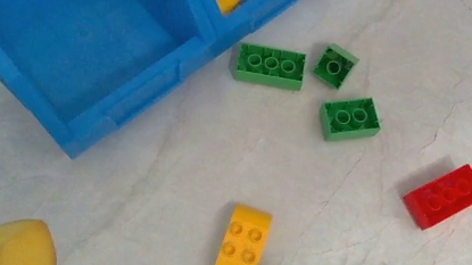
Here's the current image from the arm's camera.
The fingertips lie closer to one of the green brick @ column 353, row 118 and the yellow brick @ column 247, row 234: the yellow brick.
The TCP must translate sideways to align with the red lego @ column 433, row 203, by fourteen centimetres to the right.
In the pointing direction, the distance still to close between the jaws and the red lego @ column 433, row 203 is twenty-two centimetres.
